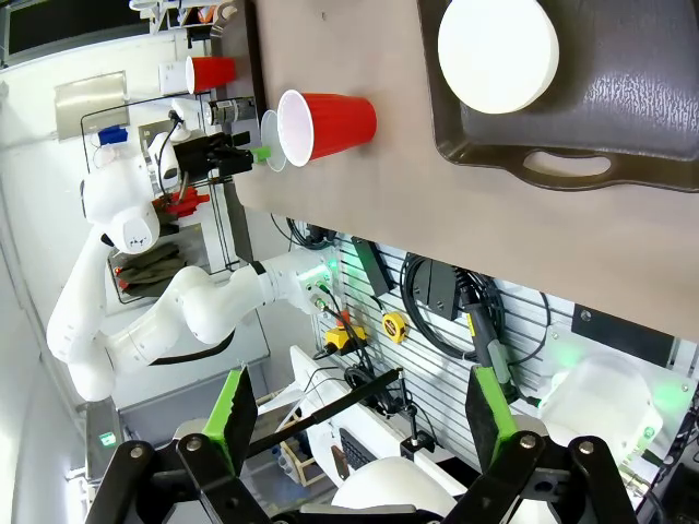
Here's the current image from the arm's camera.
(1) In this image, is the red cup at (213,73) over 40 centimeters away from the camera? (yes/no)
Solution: yes
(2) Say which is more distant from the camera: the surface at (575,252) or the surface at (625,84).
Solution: the surface at (575,252)
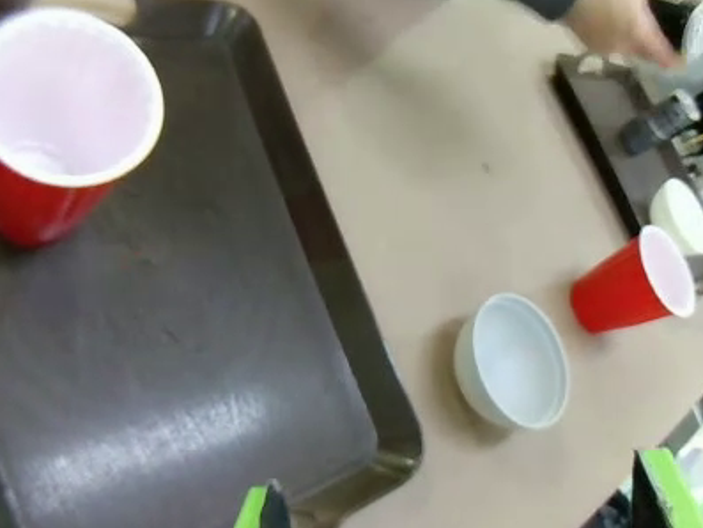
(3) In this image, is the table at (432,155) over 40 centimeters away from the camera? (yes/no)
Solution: yes
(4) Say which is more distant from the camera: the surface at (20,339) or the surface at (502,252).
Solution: the surface at (502,252)
